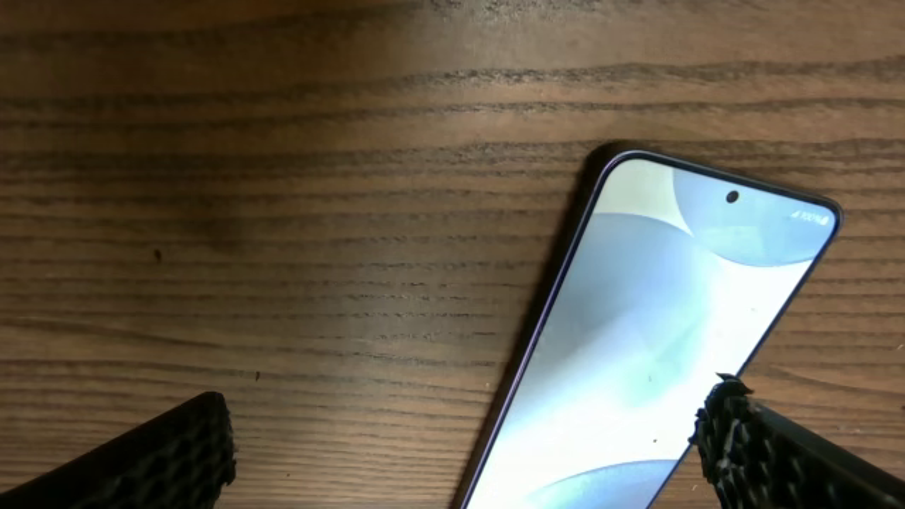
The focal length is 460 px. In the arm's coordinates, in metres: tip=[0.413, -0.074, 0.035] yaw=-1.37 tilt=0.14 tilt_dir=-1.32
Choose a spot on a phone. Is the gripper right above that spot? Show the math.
Phone: pixel (696, 242)
Going straight down, the gripper lands at: (431, 311)
Offset right in the picture ≈ 0.072 m
Offset up in the picture ≈ 0.022 m
Picture right, in the arm's axes = (cos(yaw), sin(yaw)) = (cos(-1.37), sin(-1.37)) = (0.199, -0.980)
Picture up, in the arm's axes = (-sin(yaw), cos(yaw)) = (0.980, 0.199)
Move = offset right × picture right + offset up × picture up = 0.072 × (0.199, -0.980) + 0.022 × (0.980, 0.199) = (0.036, -0.066) m
Goal = tip + move = (0.413, -0.074) + (0.036, -0.066) = (0.449, -0.140) m
Distance to move = √(0.036² + (-0.066)²) = 0.075 m
Lined up (within 0.02 m)? 0.075 ≥ 0.02, so no
